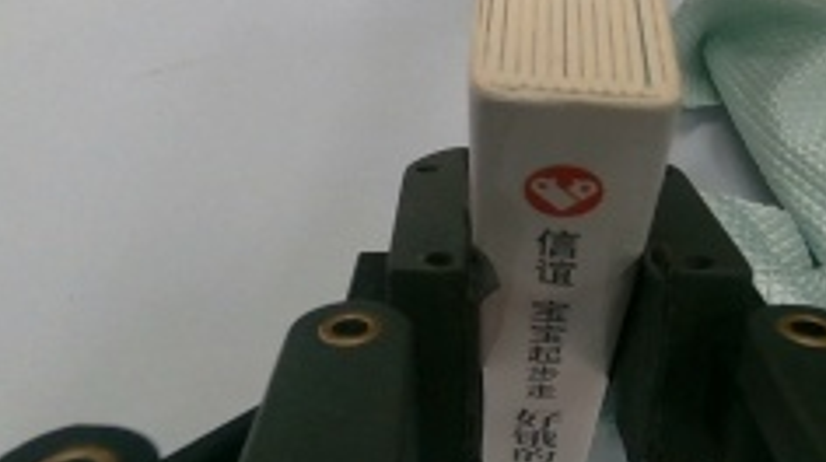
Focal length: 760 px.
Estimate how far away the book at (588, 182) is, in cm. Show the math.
Physical span ~ 1.8 cm
Edge pixels: (474, 182), (659, 182)
Apparent span = 659 - 474 = 185 px
Distance from the camera = focal length * physical span / apparent span = 760 * 1.8 / 185 = 7.4 cm
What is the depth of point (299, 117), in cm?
23.4
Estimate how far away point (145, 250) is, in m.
0.203
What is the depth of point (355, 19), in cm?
26.3
